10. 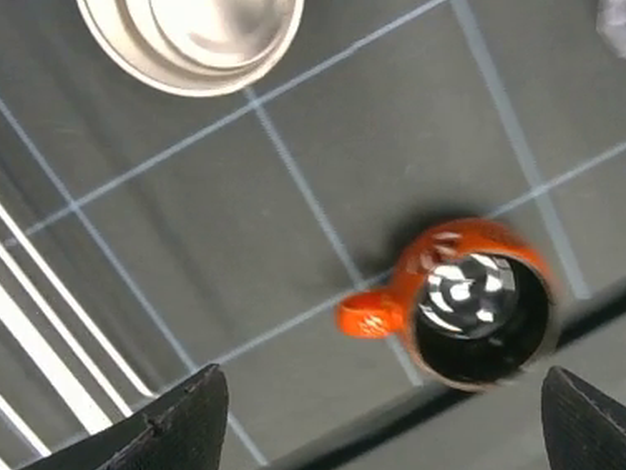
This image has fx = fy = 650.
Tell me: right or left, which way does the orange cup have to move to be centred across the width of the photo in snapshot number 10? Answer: left
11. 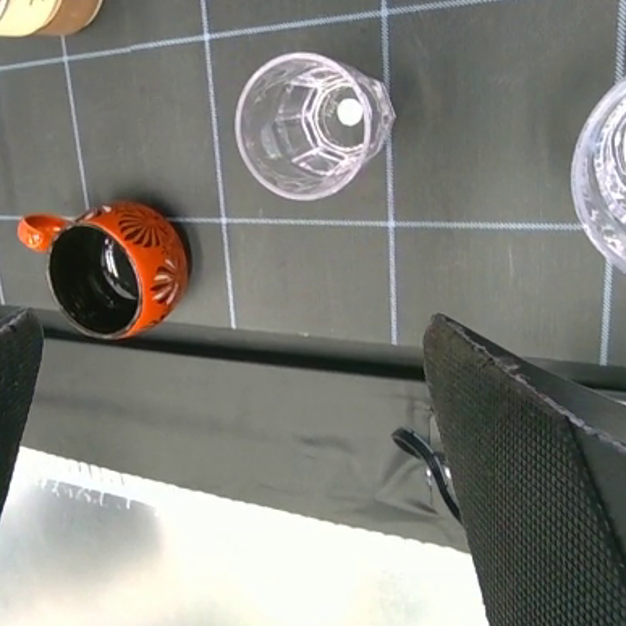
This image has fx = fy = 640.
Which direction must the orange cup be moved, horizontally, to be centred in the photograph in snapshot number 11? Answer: right
